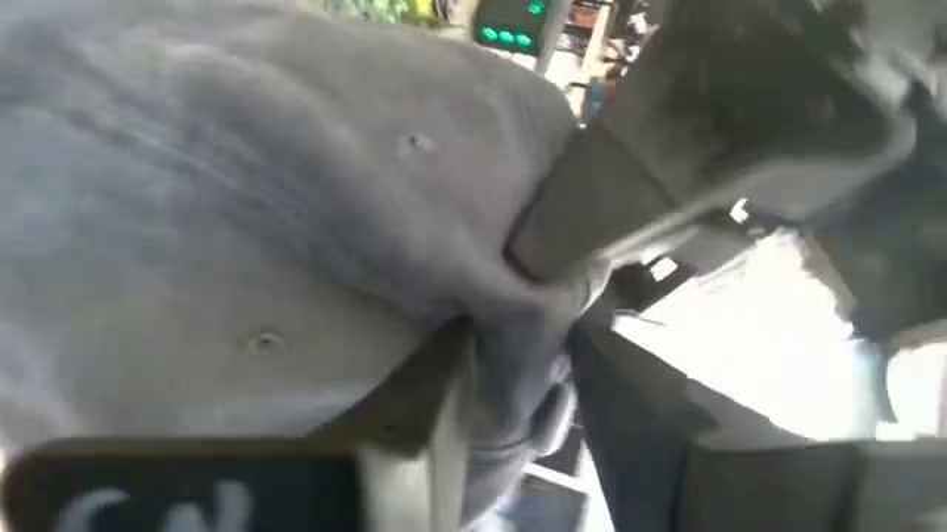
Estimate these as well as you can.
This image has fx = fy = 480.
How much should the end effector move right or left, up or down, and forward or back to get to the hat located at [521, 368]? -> 0.0 cm to the right, then 0.5 cm down, then 0.0 cm back
